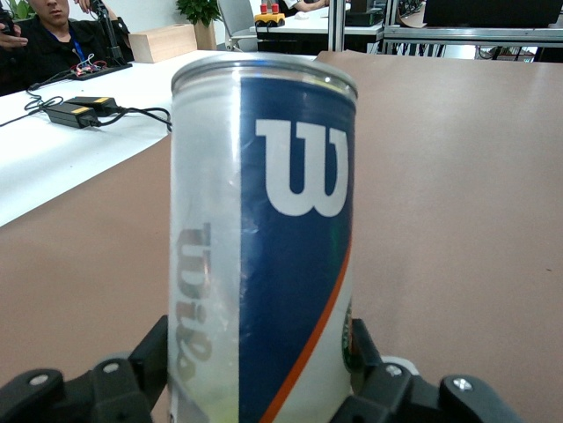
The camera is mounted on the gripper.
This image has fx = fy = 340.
Prompt: Give the straight-line distance between the can near (262, 185) and the tool tip. (Unit: cm) No need to be exact.
Response: 9

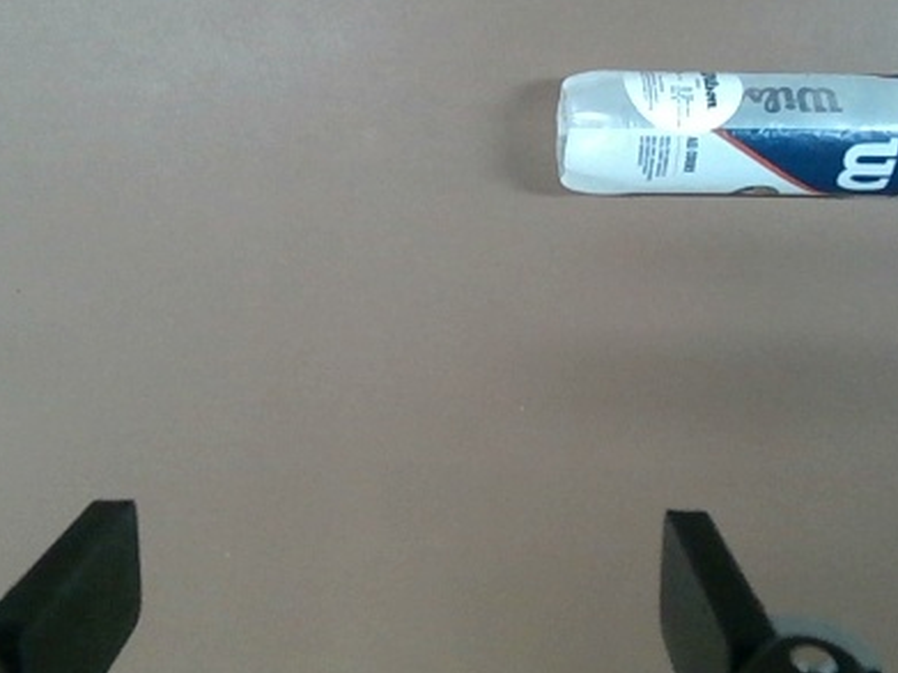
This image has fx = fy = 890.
Prompt: Give the straight-line distance between the can near (814, 134) and the tool tip. (Unit: cm) No need to be exact.
Response: 42

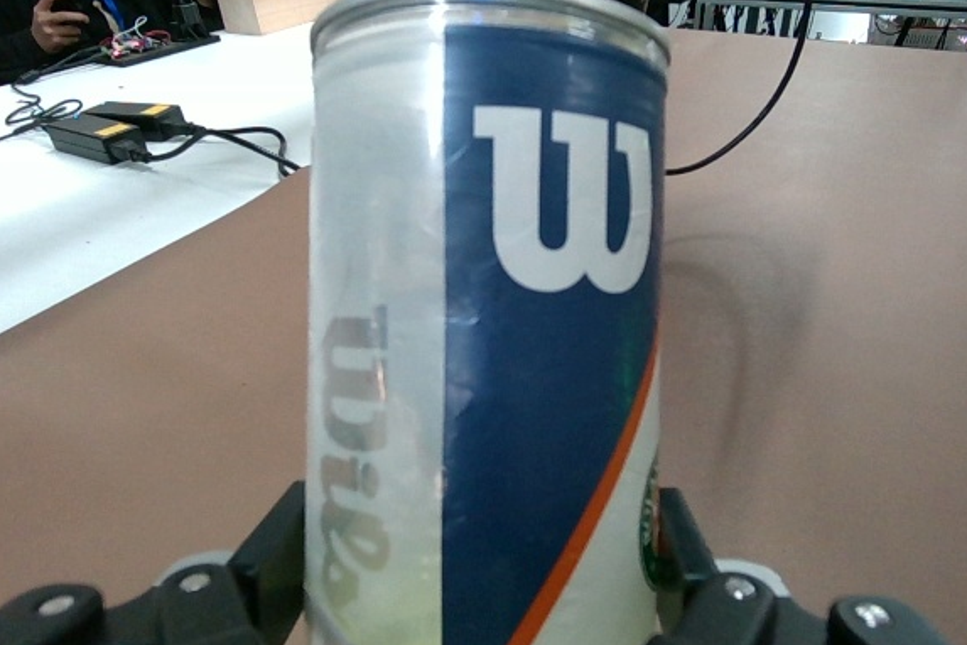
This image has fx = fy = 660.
Prompt: Give the straight-line distance between the can near (486, 181) and the tool tip. (Unit: cm) No need to be exact.
Response: 10

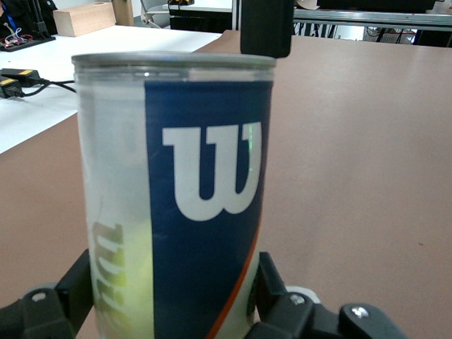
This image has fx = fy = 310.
Prompt: Give the straight-line distance between the can near (174, 125) and the tool tip. (Unit: cm) No need to be exact.
Response: 11

